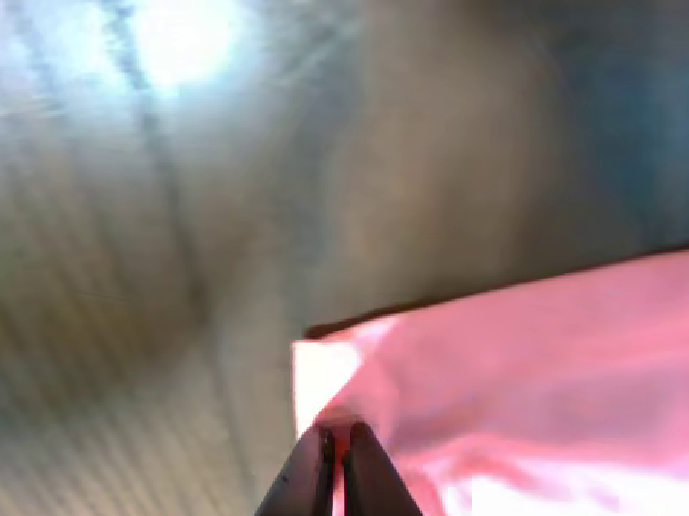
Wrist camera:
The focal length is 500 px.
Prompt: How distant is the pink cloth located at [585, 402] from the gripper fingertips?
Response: About 0.048 metres straight-line.

